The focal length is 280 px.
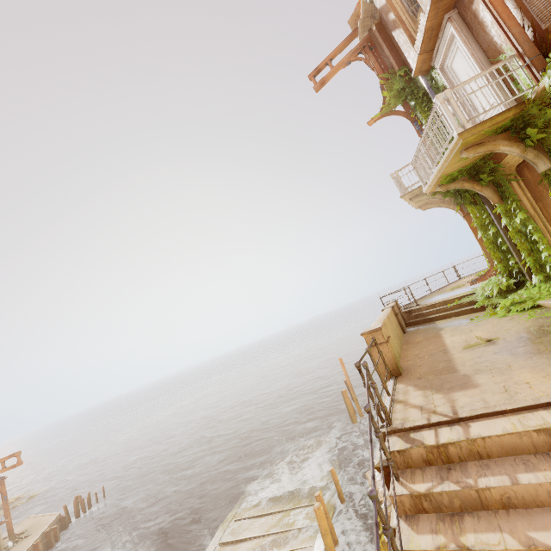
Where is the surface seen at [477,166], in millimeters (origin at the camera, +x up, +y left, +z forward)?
(3240, -6006, 8195)

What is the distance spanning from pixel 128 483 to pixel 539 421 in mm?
43211

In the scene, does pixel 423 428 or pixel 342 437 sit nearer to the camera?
pixel 423 428

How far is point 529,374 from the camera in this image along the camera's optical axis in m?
4.23

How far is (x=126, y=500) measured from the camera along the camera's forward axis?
2830 cm

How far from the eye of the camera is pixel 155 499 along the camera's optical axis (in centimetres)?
2577

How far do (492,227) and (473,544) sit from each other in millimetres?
9782

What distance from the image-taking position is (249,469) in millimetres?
24281

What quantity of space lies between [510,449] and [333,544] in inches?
468

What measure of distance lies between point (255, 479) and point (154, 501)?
11.1m

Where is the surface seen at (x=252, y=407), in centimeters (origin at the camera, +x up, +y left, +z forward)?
(-2193, 379, 4572)

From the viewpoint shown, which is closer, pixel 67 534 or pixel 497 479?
pixel 497 479

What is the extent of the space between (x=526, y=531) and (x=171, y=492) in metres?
31.8

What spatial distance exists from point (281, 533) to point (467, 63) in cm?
2035

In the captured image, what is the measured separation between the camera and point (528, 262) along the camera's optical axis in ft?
26.9

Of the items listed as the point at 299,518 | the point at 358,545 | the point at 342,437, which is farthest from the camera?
the point at 342,437

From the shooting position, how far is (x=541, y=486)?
2729 mm

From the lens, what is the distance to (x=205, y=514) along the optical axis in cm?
2006

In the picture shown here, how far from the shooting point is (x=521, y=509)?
2.79 m

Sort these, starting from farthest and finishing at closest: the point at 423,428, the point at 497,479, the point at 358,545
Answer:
the point at 358,545
the point at 423,428
the point at 497,479

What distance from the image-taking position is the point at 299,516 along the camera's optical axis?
1452cm

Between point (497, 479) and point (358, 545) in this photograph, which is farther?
point (358, 545)

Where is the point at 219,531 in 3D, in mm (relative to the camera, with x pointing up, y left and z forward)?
(-14679, 3232, 15789)
